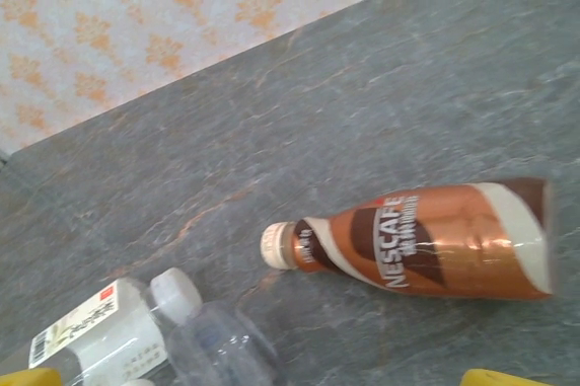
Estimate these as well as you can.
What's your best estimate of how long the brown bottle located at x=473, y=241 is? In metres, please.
Approx. 0.161 meters
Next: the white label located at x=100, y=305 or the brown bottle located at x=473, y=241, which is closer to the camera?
The brown bottle
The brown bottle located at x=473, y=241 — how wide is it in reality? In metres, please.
Approx. 0.054 meters
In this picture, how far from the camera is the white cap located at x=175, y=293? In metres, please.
Approx. 0.270 meters
